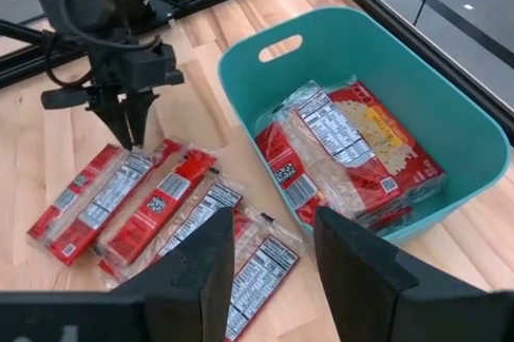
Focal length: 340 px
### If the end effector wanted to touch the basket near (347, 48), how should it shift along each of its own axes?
12.1 centimetres to the right, 3.7 centimetres up and 35.8 centimetres forward.

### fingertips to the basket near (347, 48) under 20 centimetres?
Nope.

